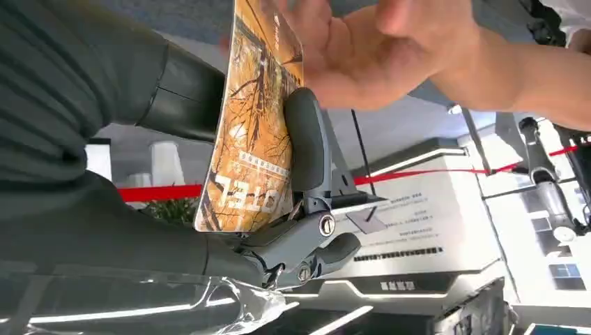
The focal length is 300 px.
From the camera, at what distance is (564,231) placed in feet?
4.891

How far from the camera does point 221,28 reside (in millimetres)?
1711

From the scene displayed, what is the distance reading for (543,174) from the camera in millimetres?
1546
